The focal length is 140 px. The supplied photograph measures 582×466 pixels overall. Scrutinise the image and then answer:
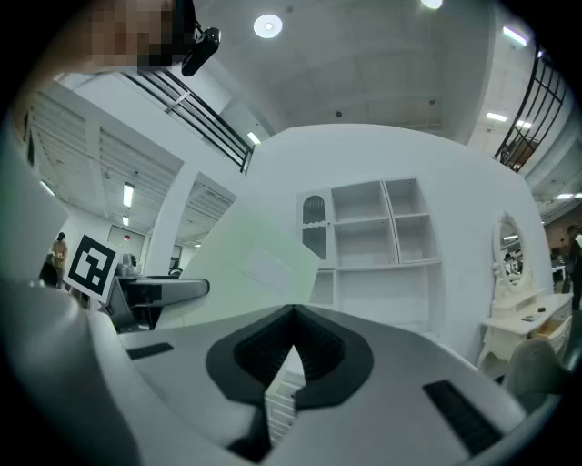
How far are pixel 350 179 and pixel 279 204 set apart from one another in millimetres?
817

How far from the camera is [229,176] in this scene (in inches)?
71.14

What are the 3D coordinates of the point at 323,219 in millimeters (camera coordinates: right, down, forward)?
(228, -104, 998)

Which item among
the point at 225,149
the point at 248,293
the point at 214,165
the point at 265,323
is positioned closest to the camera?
the point at 265,323

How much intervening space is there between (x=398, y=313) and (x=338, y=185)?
1.09m

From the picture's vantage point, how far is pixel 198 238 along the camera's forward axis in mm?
4408

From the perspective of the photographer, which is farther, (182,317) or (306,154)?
(306,154)

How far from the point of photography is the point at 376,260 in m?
0.95

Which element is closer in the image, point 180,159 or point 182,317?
point 182,317

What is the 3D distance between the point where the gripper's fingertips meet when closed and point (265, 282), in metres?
0.14

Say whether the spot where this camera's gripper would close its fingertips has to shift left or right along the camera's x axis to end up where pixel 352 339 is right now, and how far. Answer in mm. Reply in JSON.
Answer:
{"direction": "right", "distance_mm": 36}

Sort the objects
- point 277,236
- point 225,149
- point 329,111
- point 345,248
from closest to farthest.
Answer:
1. point 277,236
2. point 345,248
3. point 225,149
4. point 329,111

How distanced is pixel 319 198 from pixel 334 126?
1.48 metres

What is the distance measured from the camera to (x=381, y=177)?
3.702ft

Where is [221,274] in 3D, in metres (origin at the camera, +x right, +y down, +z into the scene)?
(-0.109, 0.062, 0.193)

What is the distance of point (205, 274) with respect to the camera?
0.585 feet

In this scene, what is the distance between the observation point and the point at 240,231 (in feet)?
0.77

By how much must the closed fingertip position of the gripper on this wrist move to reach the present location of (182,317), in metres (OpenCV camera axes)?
(-0.139, 0.058, 0.030)

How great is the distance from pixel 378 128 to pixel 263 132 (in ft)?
12.33

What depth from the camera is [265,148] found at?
2.22 m

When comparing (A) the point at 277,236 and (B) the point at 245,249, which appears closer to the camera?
(B) the point at 245,249

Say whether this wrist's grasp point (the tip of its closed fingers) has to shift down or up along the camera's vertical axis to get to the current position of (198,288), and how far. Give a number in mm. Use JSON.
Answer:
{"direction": "down", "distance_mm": 20}

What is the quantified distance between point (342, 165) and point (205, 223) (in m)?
3.39

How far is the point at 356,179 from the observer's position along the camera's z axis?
48.64 inches

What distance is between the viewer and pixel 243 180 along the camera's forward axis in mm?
2036

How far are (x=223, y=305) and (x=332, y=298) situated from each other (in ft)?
3.33

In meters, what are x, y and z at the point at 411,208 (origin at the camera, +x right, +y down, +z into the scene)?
(0.999, -0.211, 0.933)
